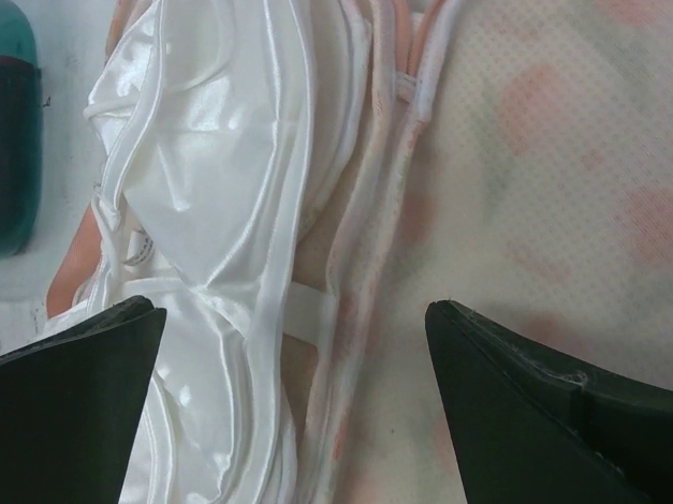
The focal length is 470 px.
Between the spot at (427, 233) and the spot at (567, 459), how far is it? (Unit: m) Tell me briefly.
About 0.112 m, straight-line.
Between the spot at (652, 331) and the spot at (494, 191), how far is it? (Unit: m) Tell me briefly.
About 0.064 m, straight-line.
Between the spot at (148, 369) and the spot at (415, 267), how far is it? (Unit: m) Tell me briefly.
About 0.103 m, straight-line.
